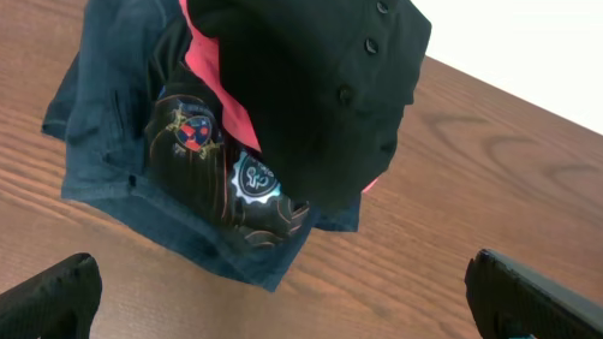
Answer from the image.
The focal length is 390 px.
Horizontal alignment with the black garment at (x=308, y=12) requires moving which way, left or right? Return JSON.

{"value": "right"}

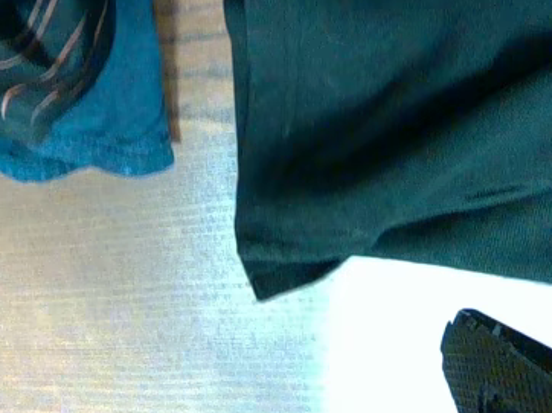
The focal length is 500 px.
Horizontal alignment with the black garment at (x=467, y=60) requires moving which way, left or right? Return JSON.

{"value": "right"}

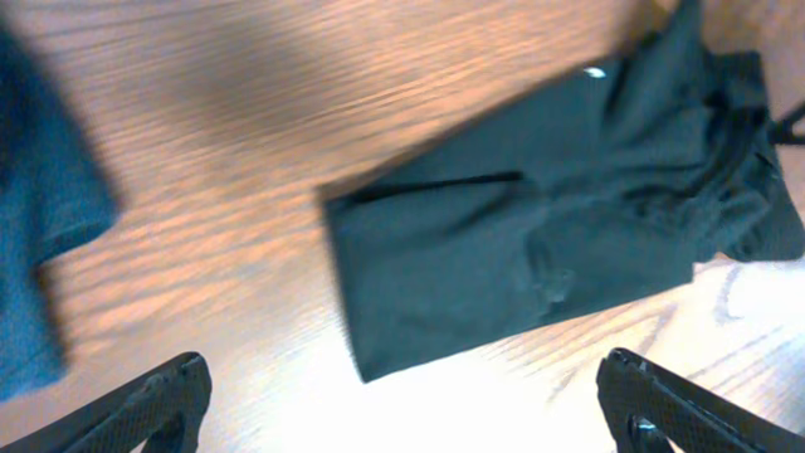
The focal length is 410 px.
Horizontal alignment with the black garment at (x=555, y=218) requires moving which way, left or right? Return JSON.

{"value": "right"}

